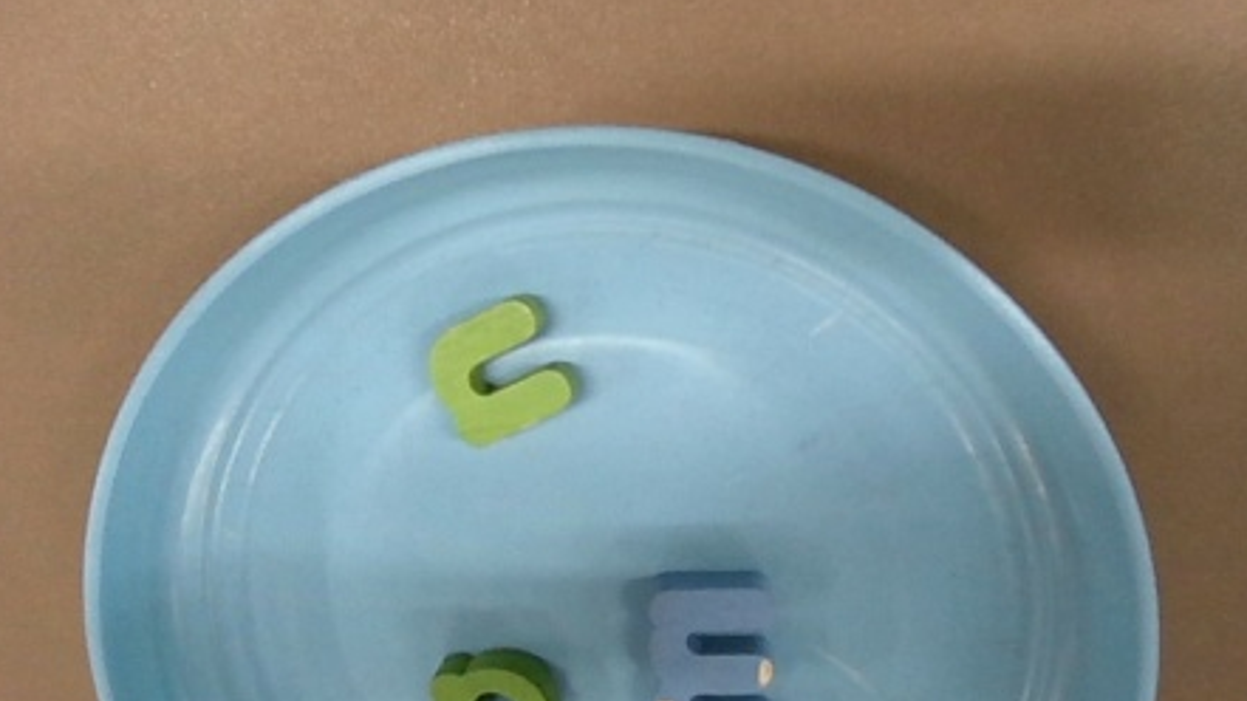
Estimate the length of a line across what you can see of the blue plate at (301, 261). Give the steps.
Real span ≈ 19.4 cm
Edges: (86, 590), (1155, 590)
Span in the image = 1155 − 86 = 1069 px
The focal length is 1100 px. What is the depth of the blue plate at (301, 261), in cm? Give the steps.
Depth = focal length × real span ÷ span in the image = 1100 × 19.4 ÷ 1069 = 20.0 cm
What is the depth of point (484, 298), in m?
0.208
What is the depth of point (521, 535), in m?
0.221
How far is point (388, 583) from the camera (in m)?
0.227
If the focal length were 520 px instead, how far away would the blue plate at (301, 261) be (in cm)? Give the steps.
Depth = focal length × real span ÷ span in the image = 520 × 19.4 ÷ 1069 = 9.4 cm
